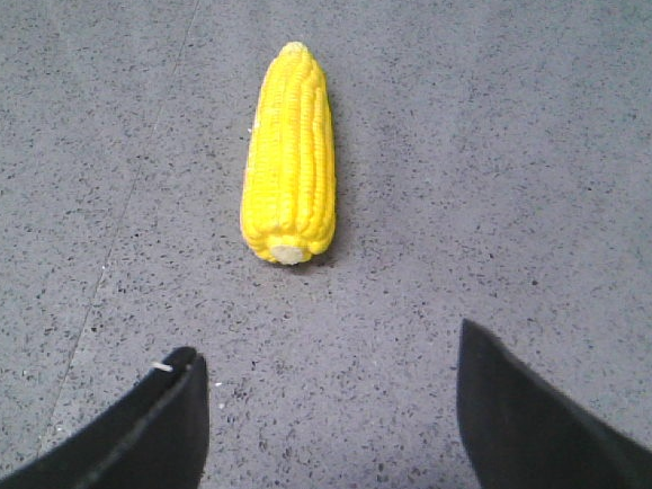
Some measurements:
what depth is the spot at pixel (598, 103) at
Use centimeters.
40.4
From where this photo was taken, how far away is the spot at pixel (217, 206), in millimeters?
334
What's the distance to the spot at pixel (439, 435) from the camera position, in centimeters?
25.6
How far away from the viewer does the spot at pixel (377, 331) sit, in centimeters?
28.6
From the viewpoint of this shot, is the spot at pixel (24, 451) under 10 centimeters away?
no
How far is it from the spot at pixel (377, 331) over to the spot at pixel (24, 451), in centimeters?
16.9
